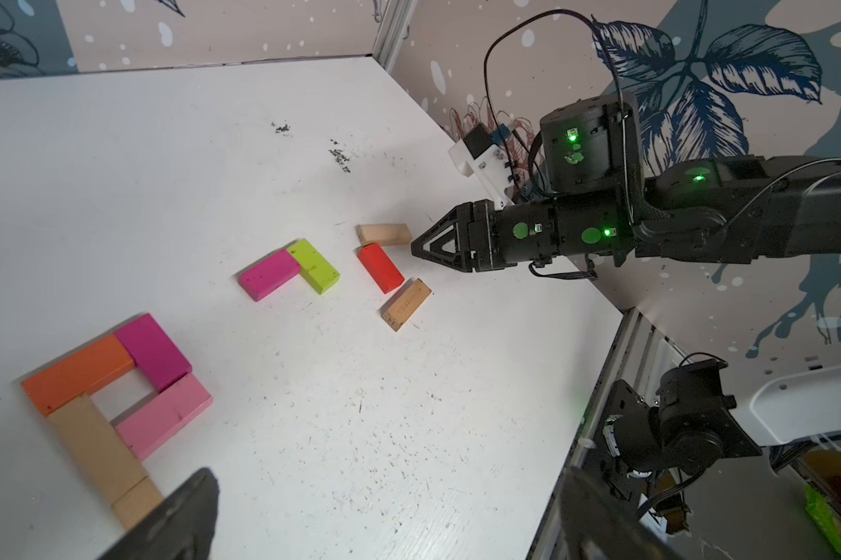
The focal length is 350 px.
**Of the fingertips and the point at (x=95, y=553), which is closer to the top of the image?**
the fingertips

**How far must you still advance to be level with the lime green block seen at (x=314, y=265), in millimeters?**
299 millimeters

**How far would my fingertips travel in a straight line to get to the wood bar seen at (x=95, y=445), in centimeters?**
25.7 centimeters

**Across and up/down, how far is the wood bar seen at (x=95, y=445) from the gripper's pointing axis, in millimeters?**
left by 203 millimeters / down by 115 millimeters

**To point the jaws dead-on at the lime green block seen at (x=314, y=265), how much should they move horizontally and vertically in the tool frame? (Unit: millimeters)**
left by 81 millimeters / down by 71 millimeters

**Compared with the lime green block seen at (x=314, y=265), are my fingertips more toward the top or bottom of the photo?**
bottom

